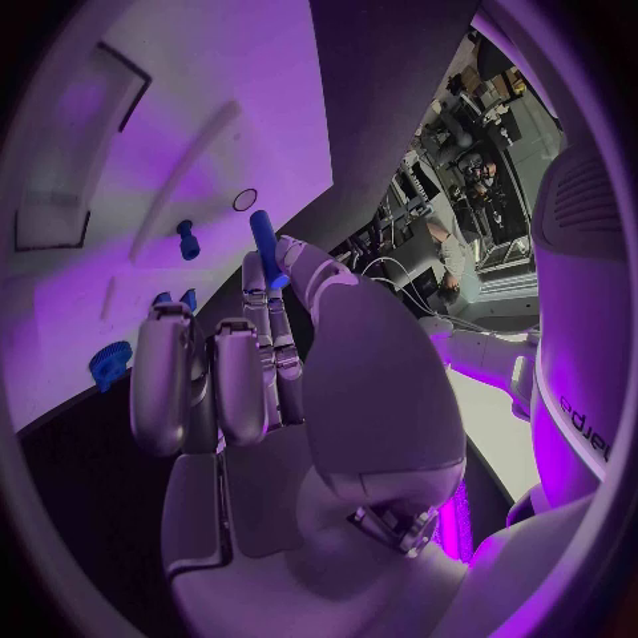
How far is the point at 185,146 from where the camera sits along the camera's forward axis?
61 millimetres

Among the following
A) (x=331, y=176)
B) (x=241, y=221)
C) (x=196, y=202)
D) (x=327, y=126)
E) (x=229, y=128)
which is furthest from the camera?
(x=331, y=176)

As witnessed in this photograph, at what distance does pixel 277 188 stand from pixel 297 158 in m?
0.029

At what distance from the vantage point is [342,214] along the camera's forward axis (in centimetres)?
35.1

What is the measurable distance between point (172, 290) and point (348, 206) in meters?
0.324

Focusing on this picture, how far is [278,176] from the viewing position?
133mm

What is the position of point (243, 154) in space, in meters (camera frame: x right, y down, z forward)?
(-0.044, -0.083, 0.090)

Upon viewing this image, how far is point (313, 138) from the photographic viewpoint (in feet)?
0.386

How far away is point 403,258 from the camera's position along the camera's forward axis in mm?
1347

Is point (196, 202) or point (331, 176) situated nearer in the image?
point (196, 202)

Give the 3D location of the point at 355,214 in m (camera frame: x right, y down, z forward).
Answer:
(0.104, -0.208, 0.411)

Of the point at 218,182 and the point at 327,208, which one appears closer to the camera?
the point at 218,182

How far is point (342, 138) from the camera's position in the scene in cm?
13.9

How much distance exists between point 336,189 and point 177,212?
0.212m

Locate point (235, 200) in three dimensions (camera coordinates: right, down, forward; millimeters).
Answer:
(-60, -73, 119)

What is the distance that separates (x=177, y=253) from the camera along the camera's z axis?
117 mm

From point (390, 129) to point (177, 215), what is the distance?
0.230m

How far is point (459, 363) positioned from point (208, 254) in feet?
1.660

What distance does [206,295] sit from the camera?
235 mm

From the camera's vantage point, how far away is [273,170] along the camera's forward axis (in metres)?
0.123

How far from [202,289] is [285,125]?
0.607 ft

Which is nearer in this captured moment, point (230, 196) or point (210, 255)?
point (230, 196)

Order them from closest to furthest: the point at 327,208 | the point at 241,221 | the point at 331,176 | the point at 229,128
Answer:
1. the point at 229,128
2. the point at 241,221
3. the point at 331,176
4. the point at 327,208
